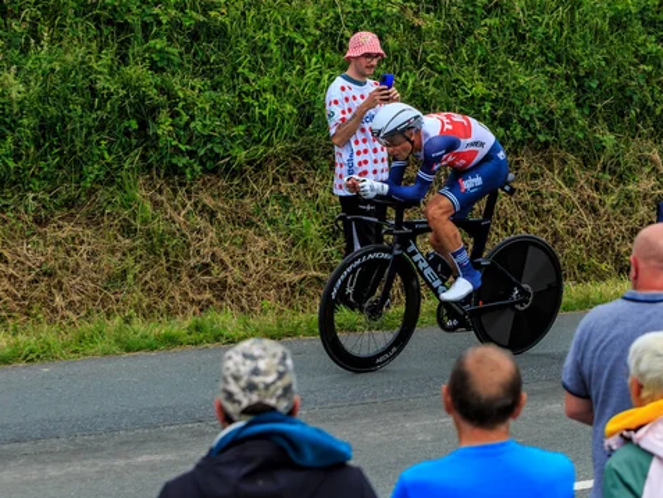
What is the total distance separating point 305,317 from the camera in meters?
21.1

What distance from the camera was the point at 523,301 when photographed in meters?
18.7

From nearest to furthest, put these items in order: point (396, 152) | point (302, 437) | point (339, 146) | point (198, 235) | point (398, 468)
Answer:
point (302, 437) < point (398, 468) < point (396, 152) < point (339, 146) < point (198, 235)

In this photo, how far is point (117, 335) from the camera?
19.7 m

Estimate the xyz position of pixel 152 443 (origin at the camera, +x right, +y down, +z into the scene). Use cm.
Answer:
(-106, 115, 1459)

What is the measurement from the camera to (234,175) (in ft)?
82.4

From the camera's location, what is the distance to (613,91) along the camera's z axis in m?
29.4

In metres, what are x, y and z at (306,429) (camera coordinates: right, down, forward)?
(-0.06, 0.44, 6.09)

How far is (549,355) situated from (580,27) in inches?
450

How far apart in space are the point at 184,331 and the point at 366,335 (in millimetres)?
2682

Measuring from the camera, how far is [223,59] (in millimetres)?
25550

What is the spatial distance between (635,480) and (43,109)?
1670 cm

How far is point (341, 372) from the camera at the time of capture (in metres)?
17.8

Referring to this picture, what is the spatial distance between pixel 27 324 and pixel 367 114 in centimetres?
373

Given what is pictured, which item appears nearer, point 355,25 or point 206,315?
point 206,315

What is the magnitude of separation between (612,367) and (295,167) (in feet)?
57.7

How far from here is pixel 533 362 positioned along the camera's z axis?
18506 mm

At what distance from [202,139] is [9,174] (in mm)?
2336

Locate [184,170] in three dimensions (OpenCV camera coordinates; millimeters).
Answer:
(-1459, -778, 24449)

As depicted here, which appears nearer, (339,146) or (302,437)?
(302,437)

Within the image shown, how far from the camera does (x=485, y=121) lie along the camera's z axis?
27.5 meters

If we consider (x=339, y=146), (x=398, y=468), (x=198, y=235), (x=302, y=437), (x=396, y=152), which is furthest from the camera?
(x=198, y=235)

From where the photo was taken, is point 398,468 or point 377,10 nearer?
point 398,468
